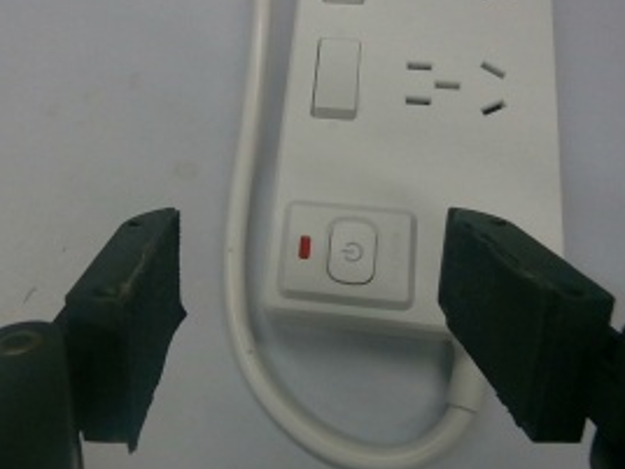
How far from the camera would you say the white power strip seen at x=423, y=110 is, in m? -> 0.156 m.
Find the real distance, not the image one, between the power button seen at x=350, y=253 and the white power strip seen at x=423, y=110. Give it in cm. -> 5.1 cm.
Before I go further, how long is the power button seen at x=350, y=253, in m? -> 0.018 m.
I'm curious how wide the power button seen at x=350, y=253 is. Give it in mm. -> 12 mm.
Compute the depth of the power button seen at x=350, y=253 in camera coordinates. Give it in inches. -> 5.6 in.
